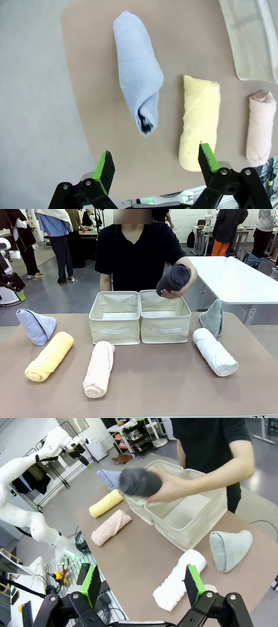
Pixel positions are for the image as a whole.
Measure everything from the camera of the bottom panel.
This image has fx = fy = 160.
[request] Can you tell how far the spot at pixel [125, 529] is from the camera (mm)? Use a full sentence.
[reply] Measured from the camera, the spot at pixel [125, 529] is 800mm away.
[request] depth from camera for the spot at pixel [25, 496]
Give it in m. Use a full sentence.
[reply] The camera is separated from the spot at pixel [25, 496] by 3.36m.
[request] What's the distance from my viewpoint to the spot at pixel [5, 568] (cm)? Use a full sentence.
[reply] The spot at pixel [5, 568] appears at a camera distance of 79cm.
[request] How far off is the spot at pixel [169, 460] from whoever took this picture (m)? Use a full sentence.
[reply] From the viewpoint of this photo, the spot at pixel [169, 460] is 2.64m away.
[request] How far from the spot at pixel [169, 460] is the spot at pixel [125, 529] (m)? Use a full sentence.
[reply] The real-world distance between the spot at pixel [125, 529] and the spot at pixel [169, 460] is approximately 2.28m.
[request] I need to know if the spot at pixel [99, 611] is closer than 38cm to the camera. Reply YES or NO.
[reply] NO
